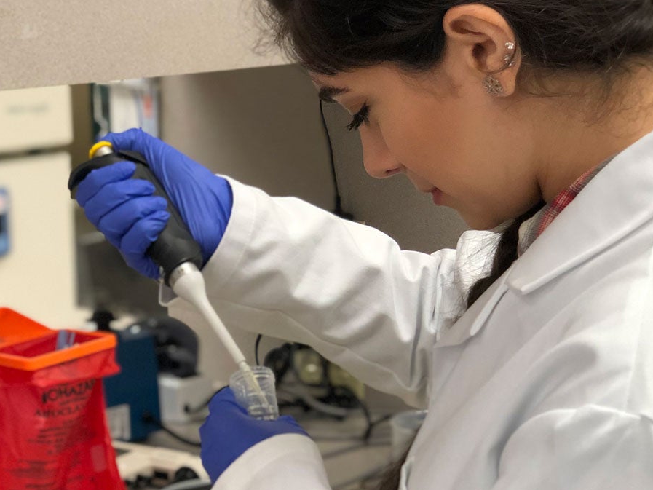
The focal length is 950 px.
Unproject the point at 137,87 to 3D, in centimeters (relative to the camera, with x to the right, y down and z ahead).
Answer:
(-35, -29, 176)

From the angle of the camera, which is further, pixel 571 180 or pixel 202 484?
pixel 202 484

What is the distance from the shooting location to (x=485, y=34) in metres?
0.78

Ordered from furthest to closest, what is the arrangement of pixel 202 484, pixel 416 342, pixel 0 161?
pixel 0 161 → pixel 202 484 → pixel 416 342

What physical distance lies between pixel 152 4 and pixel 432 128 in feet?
1.38

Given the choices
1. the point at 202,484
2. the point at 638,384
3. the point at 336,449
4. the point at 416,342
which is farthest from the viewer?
the point at 336,449

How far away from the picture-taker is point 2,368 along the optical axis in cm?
105

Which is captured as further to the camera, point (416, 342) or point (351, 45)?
point (416, 342)

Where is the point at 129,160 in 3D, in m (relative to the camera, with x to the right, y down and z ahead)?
(-0.20, -0.08, 0.94)

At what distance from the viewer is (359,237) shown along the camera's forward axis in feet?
3.55

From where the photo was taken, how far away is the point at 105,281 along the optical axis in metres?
2.56

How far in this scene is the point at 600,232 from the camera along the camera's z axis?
79 cm

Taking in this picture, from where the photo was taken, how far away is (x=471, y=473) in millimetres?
784

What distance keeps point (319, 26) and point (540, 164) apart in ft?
0.77

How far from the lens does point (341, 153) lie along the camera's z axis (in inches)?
42.9

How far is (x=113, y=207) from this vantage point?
2.93 feet

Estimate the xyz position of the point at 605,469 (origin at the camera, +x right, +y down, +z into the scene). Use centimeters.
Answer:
(19, 16, 67)

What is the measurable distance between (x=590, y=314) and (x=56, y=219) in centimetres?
197

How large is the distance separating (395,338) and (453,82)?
37 cm

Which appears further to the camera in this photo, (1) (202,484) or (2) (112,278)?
(2) (112,278)

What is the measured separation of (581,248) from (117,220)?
416mm

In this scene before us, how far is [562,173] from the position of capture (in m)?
0.87

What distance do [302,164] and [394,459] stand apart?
1.58 ft
